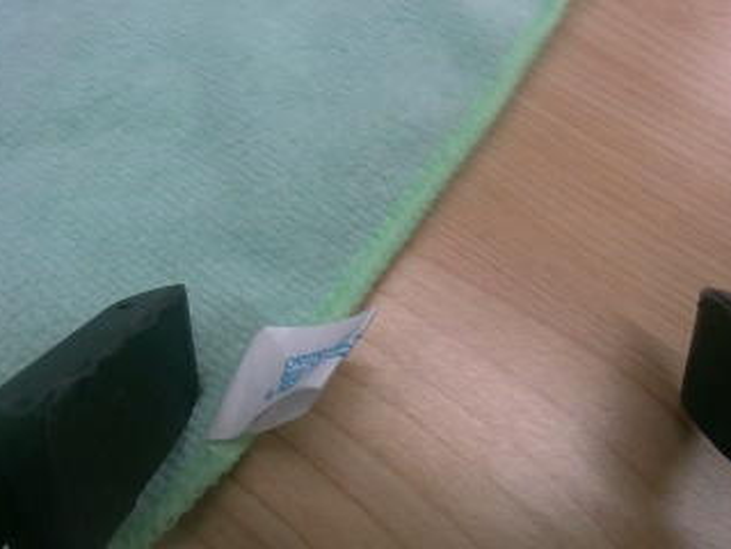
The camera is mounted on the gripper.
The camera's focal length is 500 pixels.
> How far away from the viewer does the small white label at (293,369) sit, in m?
0.085 m
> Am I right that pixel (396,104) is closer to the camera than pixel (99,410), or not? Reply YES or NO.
NO
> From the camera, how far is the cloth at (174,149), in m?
0.123 m
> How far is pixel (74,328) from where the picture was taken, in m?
0.106 m
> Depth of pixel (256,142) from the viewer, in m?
0.123 m
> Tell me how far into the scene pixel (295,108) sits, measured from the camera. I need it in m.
0.127 m
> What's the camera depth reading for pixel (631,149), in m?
0.119 m
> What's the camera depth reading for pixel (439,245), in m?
0.111 m
